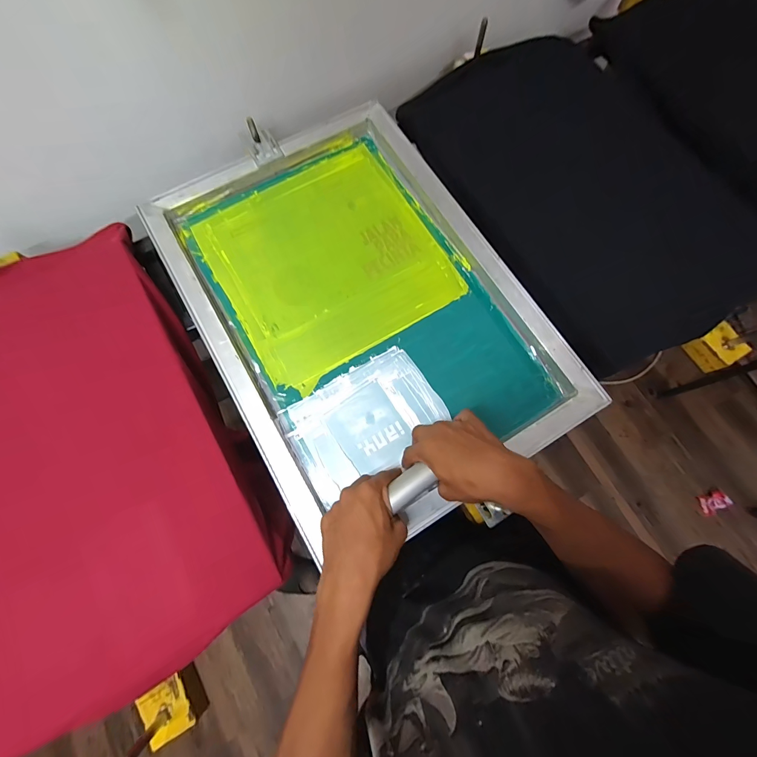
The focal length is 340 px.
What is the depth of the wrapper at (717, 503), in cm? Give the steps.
Endpoints: (700, 508), (727, 495)
Physical size ≈ 11.5 cm
Apparent size = √((727 − 700)² + (508 − 495)²) = 30 px
Depth = focal length × physical size / apparent size = 340 × 11.5 / 30 = 130.3 cm
